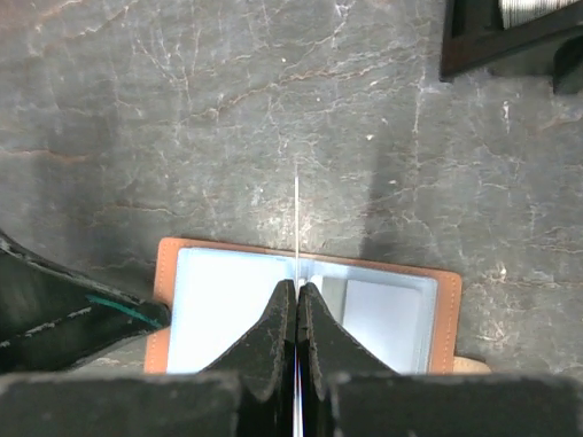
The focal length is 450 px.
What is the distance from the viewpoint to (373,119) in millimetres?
231

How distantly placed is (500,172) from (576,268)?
5.7cm

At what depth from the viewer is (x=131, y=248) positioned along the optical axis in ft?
0.877

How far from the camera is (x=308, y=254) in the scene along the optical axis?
0.238m

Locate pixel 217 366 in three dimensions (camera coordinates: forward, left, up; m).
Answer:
(0.083, 0.014, -0.028)

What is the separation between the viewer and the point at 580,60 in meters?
0.169

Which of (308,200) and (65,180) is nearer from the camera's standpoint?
(308,200)

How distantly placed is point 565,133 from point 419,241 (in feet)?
0.273

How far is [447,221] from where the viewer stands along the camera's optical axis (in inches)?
8.66

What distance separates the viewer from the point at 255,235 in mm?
247

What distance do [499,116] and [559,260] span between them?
0.074 m

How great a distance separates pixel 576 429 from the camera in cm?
3.1

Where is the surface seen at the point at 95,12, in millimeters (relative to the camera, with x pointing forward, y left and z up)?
(277, 117, 124)

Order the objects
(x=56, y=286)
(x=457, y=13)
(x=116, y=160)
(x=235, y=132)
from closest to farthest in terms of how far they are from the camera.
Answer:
(x=457, y=13) < (x=56, y=286) < (x=235, y=132) < (x=116, y=160)

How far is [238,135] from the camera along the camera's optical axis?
25.0cm

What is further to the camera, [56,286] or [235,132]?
[235,132]

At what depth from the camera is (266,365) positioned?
3.19 inches

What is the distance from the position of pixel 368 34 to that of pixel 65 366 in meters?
0.221

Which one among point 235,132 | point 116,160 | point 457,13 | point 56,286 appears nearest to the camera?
point 457,13

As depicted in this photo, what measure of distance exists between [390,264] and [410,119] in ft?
0.240

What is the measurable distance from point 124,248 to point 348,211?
13.5 cm

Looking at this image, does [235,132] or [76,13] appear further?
[76,13]

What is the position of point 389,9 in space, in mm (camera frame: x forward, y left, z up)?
(230, -50, 105)
